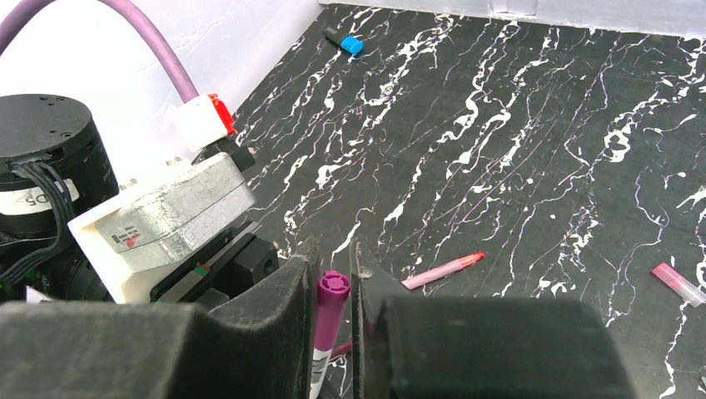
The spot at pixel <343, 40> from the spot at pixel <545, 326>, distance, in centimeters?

66.7 cm

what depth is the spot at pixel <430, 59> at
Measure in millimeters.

554 mm

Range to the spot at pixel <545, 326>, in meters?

0.033 m

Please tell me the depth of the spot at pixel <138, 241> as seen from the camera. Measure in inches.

4.6 in

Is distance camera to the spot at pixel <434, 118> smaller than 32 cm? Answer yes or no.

No

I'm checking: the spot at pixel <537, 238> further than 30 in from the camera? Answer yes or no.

No

